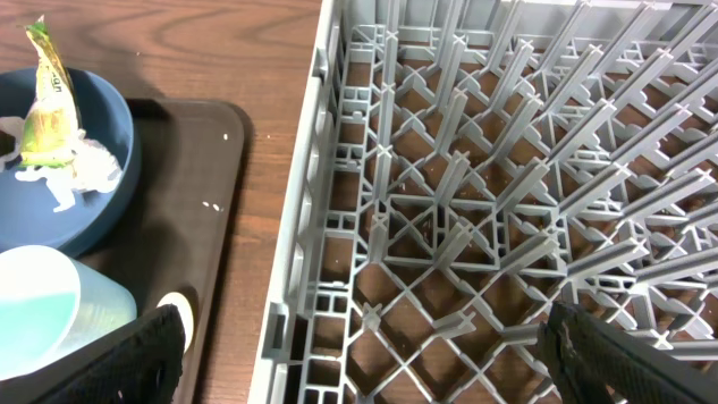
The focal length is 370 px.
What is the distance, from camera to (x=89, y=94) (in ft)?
1.113

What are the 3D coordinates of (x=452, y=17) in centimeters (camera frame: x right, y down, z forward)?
(8.8, -17.4, 34.5)

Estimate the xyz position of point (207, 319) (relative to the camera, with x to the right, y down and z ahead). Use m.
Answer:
(-0.116, 0.090, 0.280)

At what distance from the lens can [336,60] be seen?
1.075 ft

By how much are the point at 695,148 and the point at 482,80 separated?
187 millimetres

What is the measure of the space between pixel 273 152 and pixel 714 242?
0.387 m

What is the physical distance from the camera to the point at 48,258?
0.763 feet

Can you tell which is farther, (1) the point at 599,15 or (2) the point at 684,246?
(1) the point at 599,15

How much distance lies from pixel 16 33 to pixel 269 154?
0.347 m

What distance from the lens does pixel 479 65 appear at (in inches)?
15.15

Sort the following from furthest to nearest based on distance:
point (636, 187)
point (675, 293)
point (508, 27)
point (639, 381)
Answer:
point (508, 27) → point (636, 187) → point (675, 293) → point (639, 381)

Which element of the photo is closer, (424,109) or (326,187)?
(326,187)

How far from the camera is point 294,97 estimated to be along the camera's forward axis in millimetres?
381

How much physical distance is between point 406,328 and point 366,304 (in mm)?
39

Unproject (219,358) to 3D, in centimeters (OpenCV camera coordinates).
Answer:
(-10.8, 12.1, 28.3)

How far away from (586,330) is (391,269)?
0.750 ft

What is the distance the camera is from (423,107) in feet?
1.202

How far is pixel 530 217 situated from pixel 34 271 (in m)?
0.372

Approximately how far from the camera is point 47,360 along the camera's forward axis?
0.665ft

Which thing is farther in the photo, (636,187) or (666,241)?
(636,187)

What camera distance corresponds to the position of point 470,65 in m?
0.385

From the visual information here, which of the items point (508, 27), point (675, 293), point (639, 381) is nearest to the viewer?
point (639, 381)

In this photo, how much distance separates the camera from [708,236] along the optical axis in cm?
30.3
